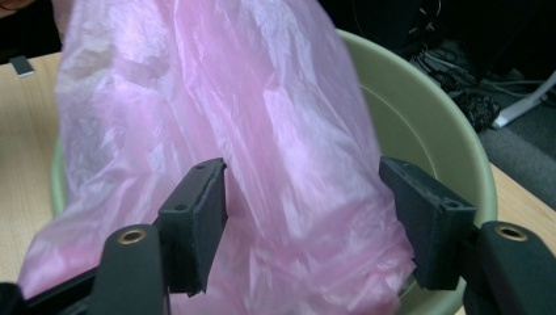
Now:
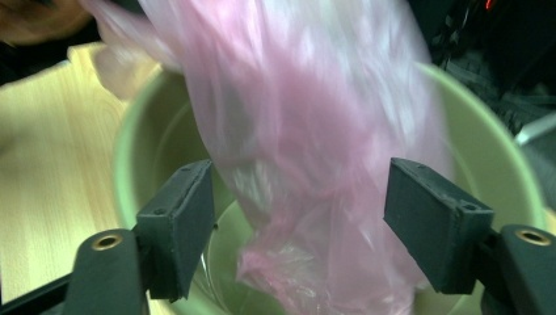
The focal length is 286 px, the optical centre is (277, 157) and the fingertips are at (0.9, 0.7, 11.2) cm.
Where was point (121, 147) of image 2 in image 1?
[57, 146]
